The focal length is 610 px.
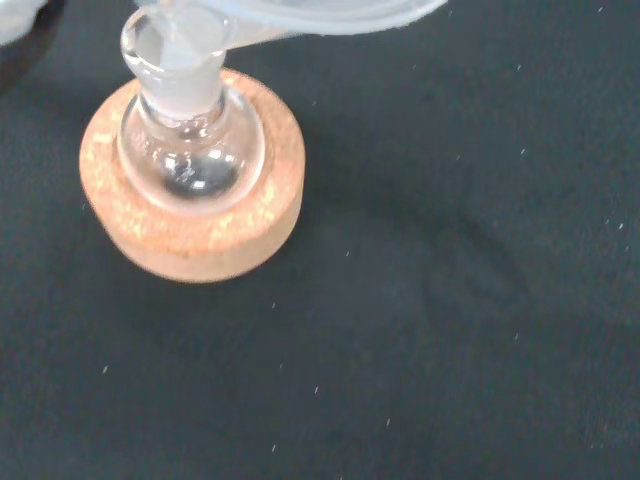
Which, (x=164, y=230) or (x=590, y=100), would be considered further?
(x=590, y=100)

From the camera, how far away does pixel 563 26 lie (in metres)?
0.323

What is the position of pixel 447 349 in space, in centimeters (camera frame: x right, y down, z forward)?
(5.1, 4.4, 24.9)

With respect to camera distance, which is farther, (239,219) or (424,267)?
(424,267)

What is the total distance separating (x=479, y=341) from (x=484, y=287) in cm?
2.4

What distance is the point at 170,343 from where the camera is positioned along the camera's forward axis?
0.782 feet

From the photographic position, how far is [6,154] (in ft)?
0.861

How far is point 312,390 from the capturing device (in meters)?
0.237

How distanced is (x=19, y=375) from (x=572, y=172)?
25.0cm

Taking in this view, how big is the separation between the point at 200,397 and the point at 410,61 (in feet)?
0.617

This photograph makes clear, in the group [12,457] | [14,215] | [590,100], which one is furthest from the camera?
[590,100]

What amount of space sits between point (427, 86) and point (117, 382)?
0.636 feet

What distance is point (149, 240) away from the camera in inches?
8.56

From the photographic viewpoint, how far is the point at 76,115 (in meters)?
0.273

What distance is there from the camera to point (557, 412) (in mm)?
243

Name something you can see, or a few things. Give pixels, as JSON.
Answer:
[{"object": "cork ring", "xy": [204, 245]}, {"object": "flask", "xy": [190, 166]}]

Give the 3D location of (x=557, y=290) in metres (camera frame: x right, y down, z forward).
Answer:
(0.100, 0.021, 0.263)

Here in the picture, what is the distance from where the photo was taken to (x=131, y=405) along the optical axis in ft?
0.748
